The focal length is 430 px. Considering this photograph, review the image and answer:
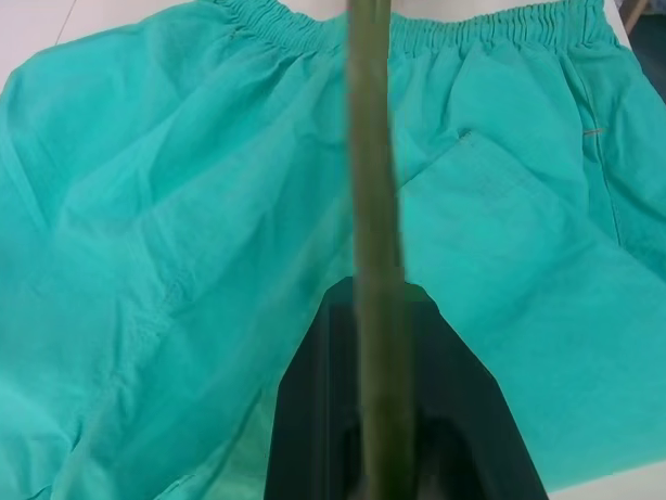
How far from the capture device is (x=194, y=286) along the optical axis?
0.19m

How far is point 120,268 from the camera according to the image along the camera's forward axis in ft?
0.65

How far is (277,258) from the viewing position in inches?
7.43

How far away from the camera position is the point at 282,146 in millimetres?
199

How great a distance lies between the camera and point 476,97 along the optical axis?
188mm

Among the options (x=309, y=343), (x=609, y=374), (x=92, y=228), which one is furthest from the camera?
(x=92, y=228)

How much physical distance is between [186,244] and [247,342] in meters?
0.05

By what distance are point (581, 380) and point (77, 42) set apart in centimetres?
33.4

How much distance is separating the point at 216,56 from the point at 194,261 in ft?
0.44

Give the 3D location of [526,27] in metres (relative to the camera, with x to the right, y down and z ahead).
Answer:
(0.092, -0.106, 0.201)

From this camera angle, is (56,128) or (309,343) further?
(56,128)

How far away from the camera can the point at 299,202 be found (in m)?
0.19

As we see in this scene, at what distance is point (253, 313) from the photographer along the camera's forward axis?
0.18m

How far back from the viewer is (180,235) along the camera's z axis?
0.20 metres

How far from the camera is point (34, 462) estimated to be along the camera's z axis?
6.80 inches

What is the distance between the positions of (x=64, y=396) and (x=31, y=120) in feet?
0.55

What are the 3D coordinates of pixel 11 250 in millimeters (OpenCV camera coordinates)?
(-168, 0, 221)

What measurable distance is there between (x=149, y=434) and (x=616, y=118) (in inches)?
9.33

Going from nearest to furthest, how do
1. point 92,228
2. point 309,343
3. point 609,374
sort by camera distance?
1. point 309,343
2. point 609,374
3. point 92,228

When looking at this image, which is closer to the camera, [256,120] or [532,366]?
[532,366]

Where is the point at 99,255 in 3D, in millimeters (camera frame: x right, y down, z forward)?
(-112, 3, 204)

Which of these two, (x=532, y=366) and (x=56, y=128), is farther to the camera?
(x=56, y=128)

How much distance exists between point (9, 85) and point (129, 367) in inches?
8.07
